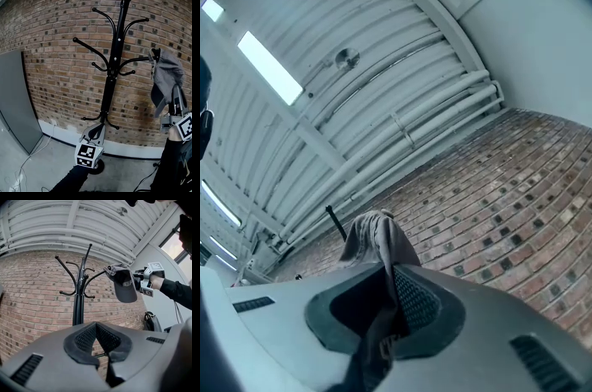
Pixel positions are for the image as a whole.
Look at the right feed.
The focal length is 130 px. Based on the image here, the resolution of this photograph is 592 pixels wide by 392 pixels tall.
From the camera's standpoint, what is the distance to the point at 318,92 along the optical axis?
3.202 ft

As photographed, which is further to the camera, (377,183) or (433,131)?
(377,183)

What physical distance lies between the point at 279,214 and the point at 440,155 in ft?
8.927

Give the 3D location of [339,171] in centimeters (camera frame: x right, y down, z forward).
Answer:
(-54.4, -24.4, 116.0)

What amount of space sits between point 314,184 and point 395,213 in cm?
133.2

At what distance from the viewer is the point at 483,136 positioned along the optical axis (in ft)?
3.036

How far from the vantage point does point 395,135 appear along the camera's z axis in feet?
3.579

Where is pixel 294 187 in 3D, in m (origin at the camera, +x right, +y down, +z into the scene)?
(-1.481, -0.136, 1.568)

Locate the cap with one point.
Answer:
(373, 237)

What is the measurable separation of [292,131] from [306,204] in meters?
0.839

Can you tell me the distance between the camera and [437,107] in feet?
3.659

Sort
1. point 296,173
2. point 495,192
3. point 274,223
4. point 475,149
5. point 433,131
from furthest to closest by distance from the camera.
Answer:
1. point 274,223
2. point 296,173
3. point 433,131
4. point 475,149
5. point 495,192

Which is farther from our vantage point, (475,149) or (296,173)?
(296,173)

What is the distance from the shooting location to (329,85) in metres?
0.817

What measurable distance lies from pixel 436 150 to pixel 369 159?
701 mm

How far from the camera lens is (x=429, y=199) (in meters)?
0.833

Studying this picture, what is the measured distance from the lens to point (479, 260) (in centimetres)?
42.4

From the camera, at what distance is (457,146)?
1.074 meters
